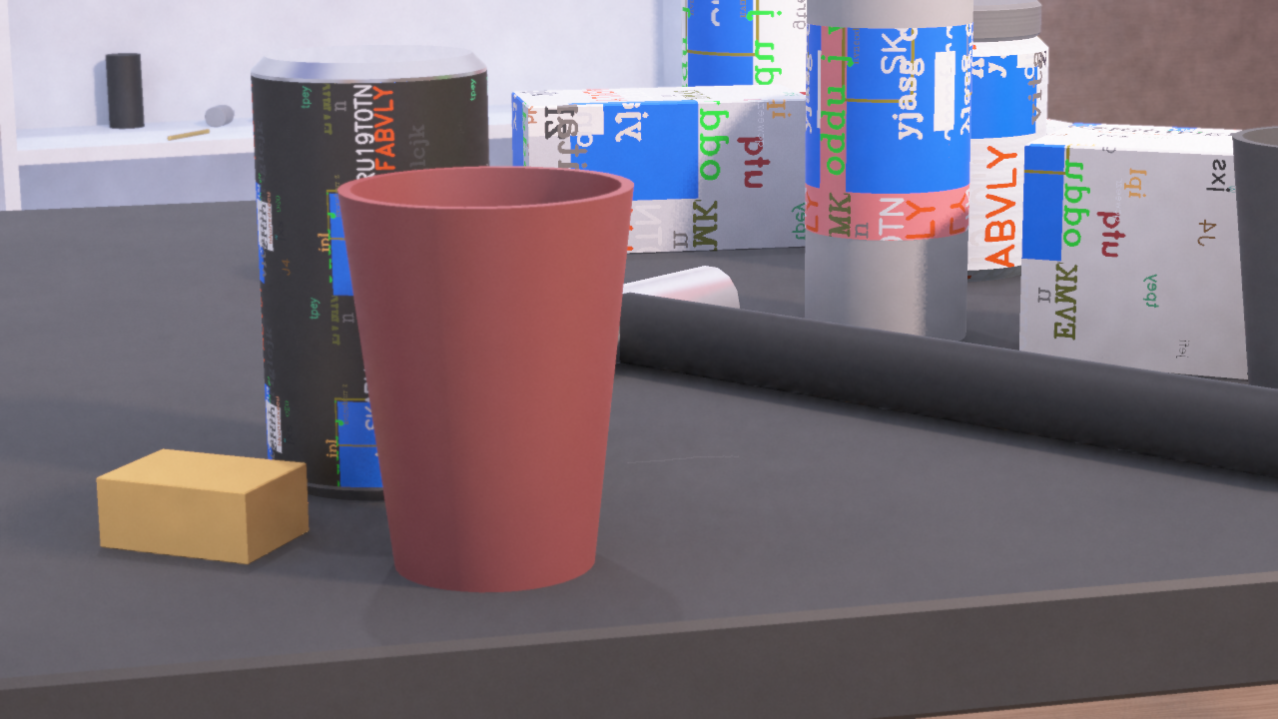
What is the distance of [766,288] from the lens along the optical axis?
3.138 ft

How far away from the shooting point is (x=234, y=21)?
98.08 inches

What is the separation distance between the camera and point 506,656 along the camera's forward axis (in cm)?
53.8

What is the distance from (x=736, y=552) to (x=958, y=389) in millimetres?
142

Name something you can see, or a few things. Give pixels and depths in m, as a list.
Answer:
- cup (489, 363): 0.551 m
- hammer (946, 376): 0.718 m

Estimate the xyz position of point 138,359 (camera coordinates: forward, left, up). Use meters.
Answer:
(0.835, 0.180, 0.000)

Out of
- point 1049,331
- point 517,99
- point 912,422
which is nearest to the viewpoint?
point 912,422

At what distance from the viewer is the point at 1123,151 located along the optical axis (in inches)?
30.94

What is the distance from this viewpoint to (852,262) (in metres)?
0.835

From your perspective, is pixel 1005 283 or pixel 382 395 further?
pixel 1005 283

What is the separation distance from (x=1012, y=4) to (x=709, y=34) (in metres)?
0.228

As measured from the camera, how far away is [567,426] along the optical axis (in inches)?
22.21

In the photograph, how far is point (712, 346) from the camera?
0.776m

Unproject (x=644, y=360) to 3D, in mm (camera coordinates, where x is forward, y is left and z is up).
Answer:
(801, -2, -1)

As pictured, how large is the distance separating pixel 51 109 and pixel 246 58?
213 mm

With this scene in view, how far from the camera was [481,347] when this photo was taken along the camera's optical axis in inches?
21.64

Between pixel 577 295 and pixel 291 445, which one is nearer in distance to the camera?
pixel 577 295

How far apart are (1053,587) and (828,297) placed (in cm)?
28.7
